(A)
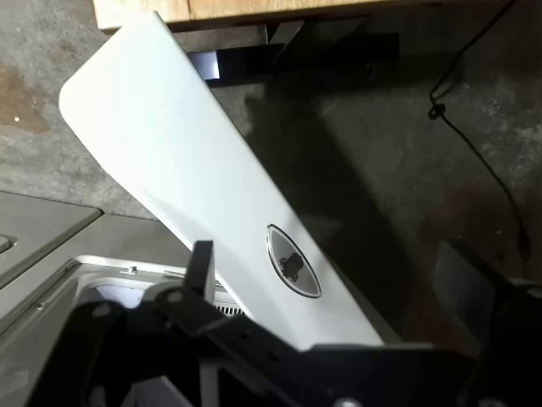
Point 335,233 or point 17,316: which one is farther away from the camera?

Point 335,233

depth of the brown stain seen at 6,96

About 1.15 m

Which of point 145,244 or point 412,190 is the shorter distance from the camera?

Point 145,244

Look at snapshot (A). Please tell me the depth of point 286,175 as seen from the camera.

About 1.29 m

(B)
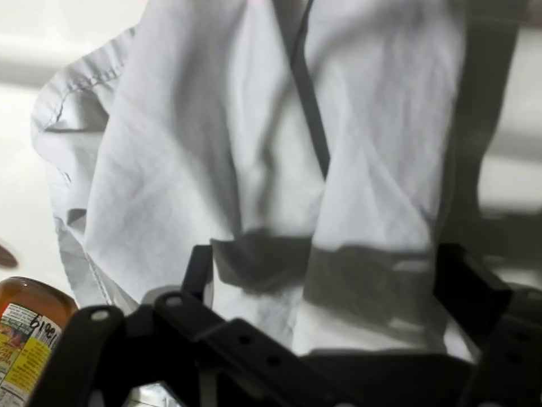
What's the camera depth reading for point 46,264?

About 0.31 m

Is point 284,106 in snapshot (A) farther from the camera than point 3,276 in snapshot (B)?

Yes

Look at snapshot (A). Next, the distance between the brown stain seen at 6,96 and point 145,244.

About 0.61 m

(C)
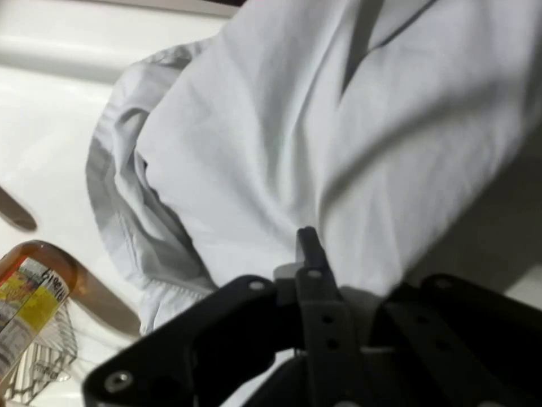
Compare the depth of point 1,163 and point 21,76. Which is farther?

Point 1,163

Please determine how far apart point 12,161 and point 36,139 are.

About 0.05 m

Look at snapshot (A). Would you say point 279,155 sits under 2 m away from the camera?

Yes

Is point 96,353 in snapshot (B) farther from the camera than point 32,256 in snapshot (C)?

No

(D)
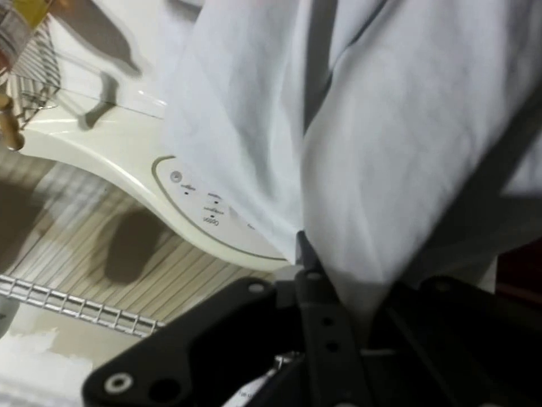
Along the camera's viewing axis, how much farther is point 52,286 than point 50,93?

About 0.29 m

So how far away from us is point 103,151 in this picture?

About 0.63 m

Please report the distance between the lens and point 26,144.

About 0.67 m

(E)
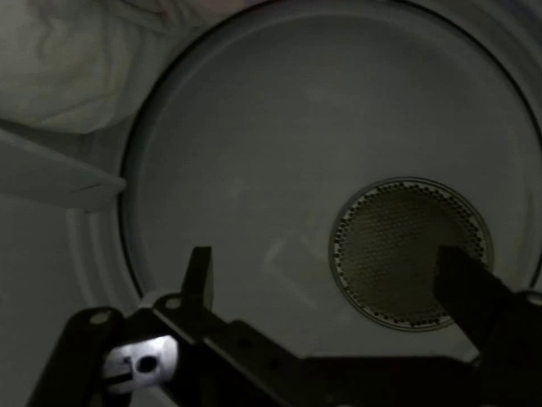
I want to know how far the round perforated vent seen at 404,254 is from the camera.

About 0.60 m

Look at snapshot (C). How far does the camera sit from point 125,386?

About 0.08 m

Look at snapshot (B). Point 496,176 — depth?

About 0.18 m

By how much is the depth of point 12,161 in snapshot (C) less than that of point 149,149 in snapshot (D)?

0.31 m

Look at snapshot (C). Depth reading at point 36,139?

About 0.30 m

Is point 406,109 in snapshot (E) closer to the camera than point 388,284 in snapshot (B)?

No

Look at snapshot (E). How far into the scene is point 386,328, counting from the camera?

About 0.62 m

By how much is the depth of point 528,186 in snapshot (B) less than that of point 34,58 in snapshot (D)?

0.40 m

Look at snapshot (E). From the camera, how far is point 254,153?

About 0.61 m

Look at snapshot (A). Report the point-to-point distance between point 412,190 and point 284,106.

About 0.48 m

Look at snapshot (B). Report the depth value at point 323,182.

About 0.16 m

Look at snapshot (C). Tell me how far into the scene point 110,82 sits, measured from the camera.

About 0.26 m

